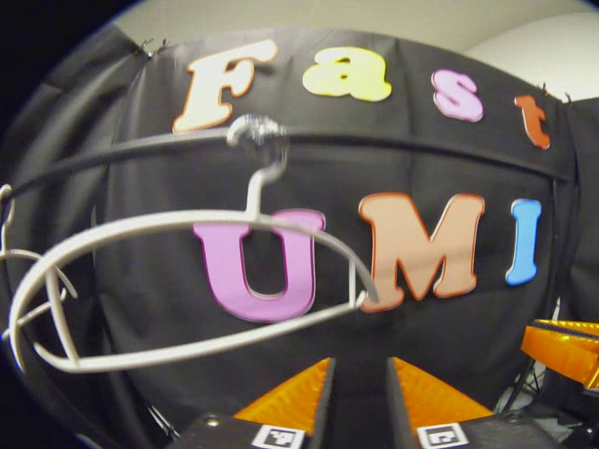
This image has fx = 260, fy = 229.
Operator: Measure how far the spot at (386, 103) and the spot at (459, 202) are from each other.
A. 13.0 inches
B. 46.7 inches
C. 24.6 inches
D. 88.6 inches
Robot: A
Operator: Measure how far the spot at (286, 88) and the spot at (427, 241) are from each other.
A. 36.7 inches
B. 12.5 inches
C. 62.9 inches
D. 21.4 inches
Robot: D
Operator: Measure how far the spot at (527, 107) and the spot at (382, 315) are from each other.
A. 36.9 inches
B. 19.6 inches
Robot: A
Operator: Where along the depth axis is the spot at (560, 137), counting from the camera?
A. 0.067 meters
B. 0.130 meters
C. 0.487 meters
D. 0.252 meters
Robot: C
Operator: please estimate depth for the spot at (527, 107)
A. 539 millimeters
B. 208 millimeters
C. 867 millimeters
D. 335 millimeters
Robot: A
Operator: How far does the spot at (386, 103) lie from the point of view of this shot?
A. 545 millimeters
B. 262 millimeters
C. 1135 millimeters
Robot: A
